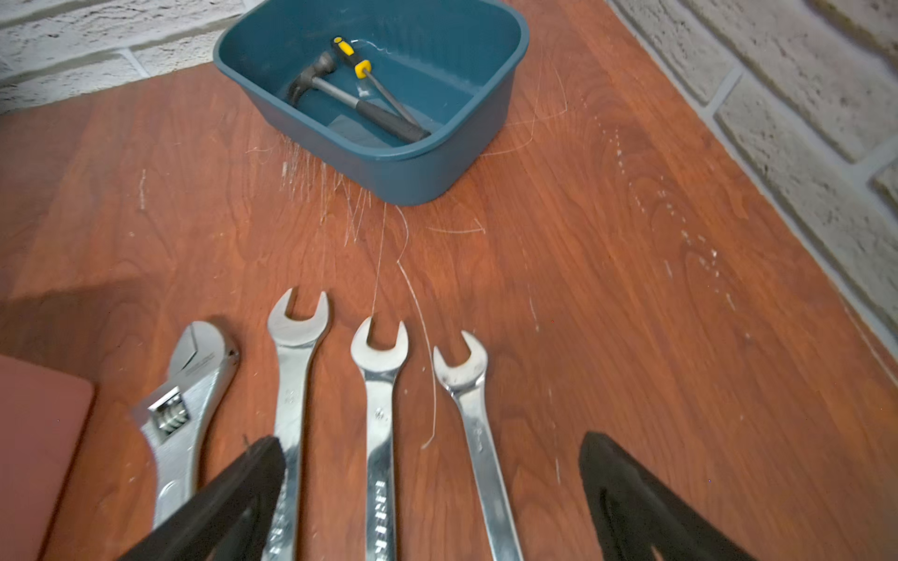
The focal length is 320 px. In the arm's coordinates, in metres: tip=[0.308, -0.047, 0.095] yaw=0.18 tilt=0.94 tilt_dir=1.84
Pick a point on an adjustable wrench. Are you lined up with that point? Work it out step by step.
Adjustable wrench: pixel (173, 415)
Going straight down, the gripper lands at: (457, 454)
Gap right in the picture ~ -0.166 m
Gap up in the picture ~ 0.017 m
Picture right, in the arm's axes = (cos(yaw), sin(yaw)) = (cos(0.18), sin(0.18)) = (0.984, 0.179)
Picture up, in the arm's axes = (-sin(yaw), cos(yaw)) = (-0.179, 0.984)
Move = gap right * picture right + gap up * picture up = -0.166 * (0.984, 0.179) + 0.017 * (-0.179, 0.984) = (-0.166, -0.013) m
New position = tip + move = (0.308, -0.047) + (-0.166, -0.013) = (0.142, -0.060) m
Distance to move = sqrt((-0.166)**2 + (-0.013)**2) = 0.167 m
Lined up (within 0.02 m)? 0.167 >= 0.02, so no
